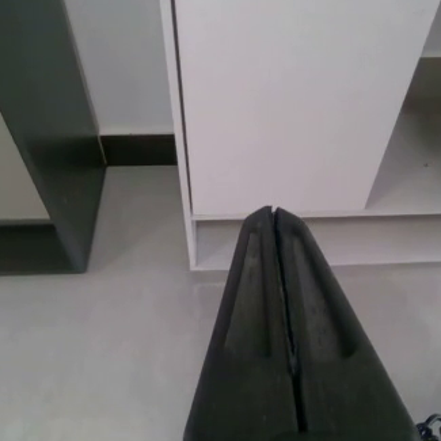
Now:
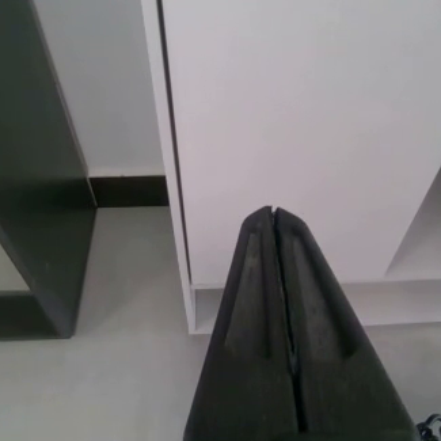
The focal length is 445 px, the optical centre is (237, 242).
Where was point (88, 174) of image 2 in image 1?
[99, 132]
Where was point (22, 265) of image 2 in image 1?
[45, 193]
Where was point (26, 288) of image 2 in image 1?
[50, 220]
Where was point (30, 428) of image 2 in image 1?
[49, 346]
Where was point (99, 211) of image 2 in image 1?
[109, 169]
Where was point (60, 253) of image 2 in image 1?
[76, 194]
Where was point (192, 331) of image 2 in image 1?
[193, 267]
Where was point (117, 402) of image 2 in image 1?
[126, 326]
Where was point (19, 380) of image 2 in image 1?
[39, 308]
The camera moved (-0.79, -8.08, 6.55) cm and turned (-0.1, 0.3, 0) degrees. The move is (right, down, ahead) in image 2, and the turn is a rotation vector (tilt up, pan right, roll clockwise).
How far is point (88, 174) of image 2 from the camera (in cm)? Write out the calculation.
Same point in image 1: (99, 132)
Lens distortion: small
Without the rotation = (99, 132) rotated by (0.1, -0.3, 0) degrees = (96, 131)
Parallax in y = 131 - 174 = -43 px
Pixels from centre = 131 - 242 = -111 px
Depth = (focal length · move down - pixels from centre · move ahead) / parallax = (445 · (-8.08) - (-111) · 6.55) / (-43) = (-3595.6 - (-727.05)) / (-43) = -2868.55 / (-43) = 66.7 cm
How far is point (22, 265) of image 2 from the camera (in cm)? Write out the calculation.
Same point in image 1: (45, 193)
Lens distortion: small
Without the rotation = (45, 193) rotated by (0.1, -0.3, 0) degrees = (42, 192)
Parallax in y = 192 - 265 = -73 px
Pixels from centre = 192 - 242 = -50 px
Depth = (focal length · move down - pixels from centre · move ahead) / parallax = (445 · (-8.08) - (-50) · 6.55) / (-73) = (-3595.6 - (-327.5)) / (-73) = -3268.1 / (-73) = 44.8 cm
